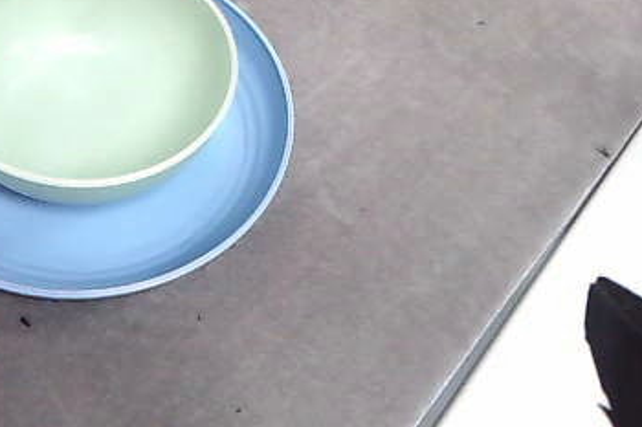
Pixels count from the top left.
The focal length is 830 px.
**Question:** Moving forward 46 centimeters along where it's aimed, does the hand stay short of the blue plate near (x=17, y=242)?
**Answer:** no

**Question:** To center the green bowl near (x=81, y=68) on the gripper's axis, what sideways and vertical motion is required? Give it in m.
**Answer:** left: 0.106 meters, down: 0.064 meters

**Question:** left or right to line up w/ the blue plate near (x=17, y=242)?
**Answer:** left

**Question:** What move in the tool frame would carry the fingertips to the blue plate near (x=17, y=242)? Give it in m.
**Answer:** left: 0.120 meters, down: 0.118 meters, forward: 0.225 meters

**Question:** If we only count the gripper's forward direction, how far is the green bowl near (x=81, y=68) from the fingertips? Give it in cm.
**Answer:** 31.2 centimeters

